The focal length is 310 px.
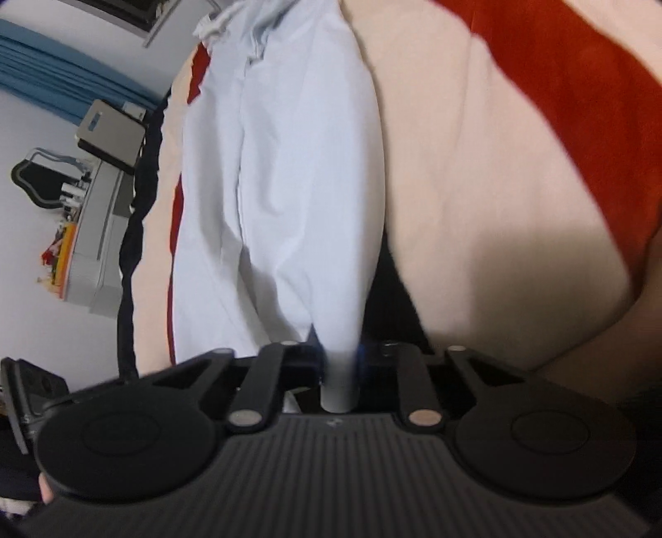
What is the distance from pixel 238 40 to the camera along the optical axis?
365 millimetres

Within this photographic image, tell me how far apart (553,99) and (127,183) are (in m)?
1.677

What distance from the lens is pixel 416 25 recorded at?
190mm

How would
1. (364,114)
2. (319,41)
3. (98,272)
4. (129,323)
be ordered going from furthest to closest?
(98,272)
(129,323)
(319,41)
(364,114)

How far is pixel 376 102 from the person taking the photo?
171 millimetres

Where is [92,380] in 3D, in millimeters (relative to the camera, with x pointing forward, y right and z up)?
(998, -1122, -575)

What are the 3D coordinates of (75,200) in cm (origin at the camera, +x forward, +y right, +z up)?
(117.7, -138.3, 29.6)

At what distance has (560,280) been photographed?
10.8 cm

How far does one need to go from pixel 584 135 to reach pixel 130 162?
1.527 meters

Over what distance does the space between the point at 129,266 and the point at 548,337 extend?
0.518 metres

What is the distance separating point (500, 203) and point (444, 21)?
16.3 cm

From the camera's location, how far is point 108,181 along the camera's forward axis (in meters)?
1.153

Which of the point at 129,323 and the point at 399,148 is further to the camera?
the point at 129,323

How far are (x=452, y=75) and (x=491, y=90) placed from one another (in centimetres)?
3.2

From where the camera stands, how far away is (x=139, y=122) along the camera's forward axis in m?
1.244

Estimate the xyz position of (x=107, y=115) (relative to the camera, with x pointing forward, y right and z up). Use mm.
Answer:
(1064, -1102, 681)

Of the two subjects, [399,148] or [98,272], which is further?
[98,272]

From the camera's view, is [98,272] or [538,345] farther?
[98,272]

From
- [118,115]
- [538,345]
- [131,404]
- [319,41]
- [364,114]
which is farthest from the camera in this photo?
[118,115]

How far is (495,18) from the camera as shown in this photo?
0.476ft

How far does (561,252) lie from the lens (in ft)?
0.360

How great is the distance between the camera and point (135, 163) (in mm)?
1161

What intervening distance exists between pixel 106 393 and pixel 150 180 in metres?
0.520
